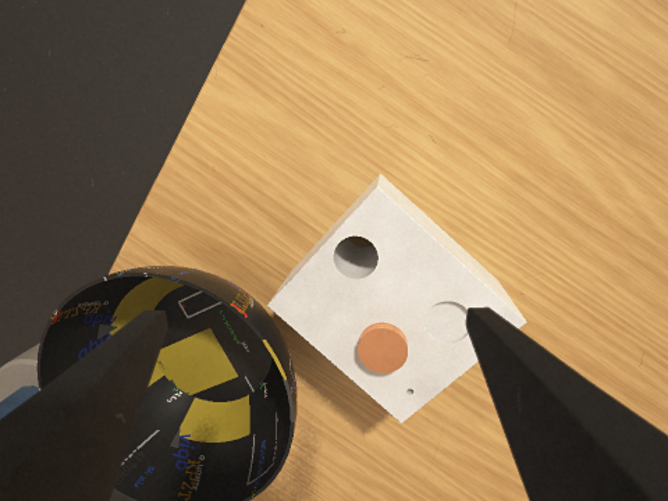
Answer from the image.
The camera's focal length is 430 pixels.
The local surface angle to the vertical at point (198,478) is 16 deg.
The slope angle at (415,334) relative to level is 1 deg.
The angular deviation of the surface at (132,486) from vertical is 5 deg.
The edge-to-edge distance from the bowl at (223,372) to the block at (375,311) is 0.8cm.
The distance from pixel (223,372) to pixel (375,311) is 15.6cm.
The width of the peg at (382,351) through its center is 2.7cm.
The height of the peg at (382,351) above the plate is 0.8cm.
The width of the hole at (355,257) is 2.4cm.
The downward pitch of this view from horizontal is 73 deg.
